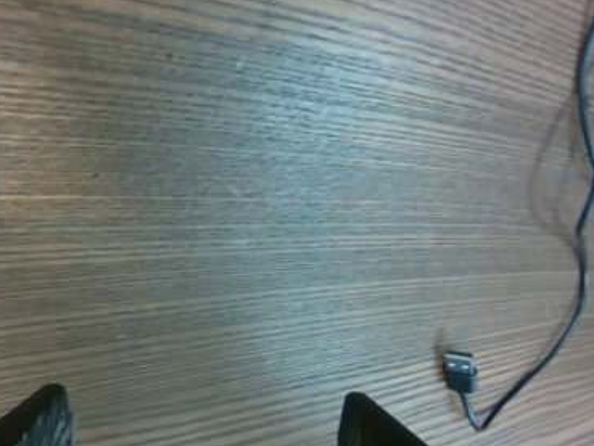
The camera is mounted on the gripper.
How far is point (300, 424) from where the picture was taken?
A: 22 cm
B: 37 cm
A
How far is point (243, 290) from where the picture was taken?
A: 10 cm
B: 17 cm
B
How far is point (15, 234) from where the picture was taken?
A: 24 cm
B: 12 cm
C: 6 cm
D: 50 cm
B
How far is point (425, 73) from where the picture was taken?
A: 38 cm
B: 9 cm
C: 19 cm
C
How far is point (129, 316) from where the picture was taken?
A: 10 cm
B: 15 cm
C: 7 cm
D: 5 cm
B
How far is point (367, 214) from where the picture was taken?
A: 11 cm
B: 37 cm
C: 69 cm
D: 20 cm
D
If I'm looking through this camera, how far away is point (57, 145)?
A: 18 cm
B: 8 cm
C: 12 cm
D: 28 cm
C
